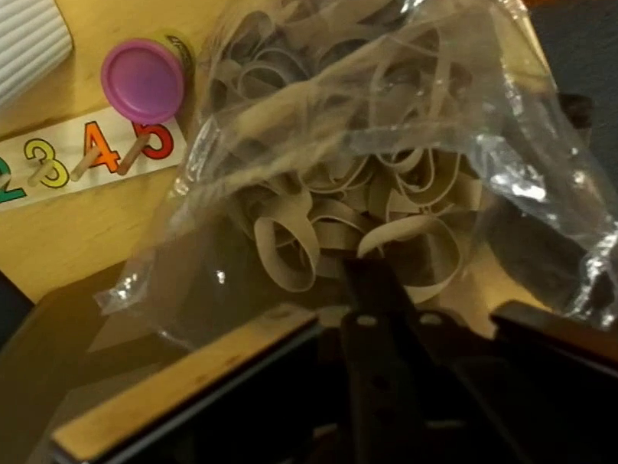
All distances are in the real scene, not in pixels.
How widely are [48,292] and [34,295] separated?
1.8cm

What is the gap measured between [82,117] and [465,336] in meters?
0.348

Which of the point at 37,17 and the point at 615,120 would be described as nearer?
the point at 37,17

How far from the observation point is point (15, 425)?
12.72 inches

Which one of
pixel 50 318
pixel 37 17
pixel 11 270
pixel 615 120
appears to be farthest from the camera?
pixel 615 120

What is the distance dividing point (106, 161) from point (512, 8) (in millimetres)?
287

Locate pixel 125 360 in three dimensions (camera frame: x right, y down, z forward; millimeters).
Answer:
(-109, 77, 328)

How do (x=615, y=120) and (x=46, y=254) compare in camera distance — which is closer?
(x=46, y=254)

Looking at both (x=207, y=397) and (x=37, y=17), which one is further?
(x=37, y=17)

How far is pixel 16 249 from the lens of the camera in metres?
0.474

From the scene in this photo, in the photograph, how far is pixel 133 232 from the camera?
1.482ft

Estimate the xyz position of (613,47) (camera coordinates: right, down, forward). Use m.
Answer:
(0.567, -0.344, 1.096)

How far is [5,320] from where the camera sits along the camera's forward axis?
0.512 meters

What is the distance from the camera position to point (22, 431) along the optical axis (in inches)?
12.40

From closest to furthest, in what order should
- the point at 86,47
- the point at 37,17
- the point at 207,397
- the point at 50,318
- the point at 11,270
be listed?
the point at 207,397 < the point at 37,17 < the point at 86,47 < the point at 50,318 < the point at 11,270

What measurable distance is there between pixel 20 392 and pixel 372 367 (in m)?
0.330

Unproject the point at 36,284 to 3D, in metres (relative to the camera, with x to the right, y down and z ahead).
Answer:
(-0.247, 0.047, 0.493)

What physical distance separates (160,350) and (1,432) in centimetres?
11.0

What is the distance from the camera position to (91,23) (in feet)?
1.201

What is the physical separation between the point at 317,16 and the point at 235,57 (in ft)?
0.133

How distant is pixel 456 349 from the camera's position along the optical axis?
0.118 m

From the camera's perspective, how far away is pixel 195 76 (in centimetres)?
37.2

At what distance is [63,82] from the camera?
1.282 ft
